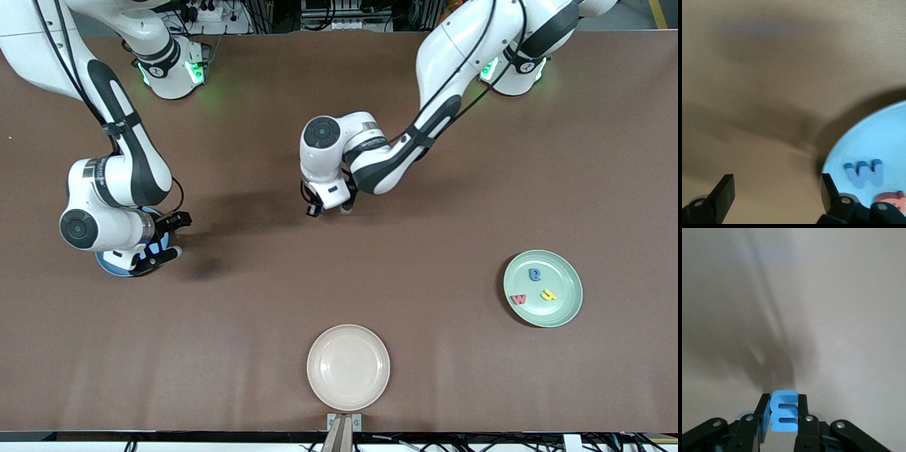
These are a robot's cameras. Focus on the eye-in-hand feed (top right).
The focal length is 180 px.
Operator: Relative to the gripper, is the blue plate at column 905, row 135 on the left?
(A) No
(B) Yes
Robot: (A)
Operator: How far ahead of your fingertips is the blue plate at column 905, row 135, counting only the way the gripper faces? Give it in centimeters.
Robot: 1.2 centimeters
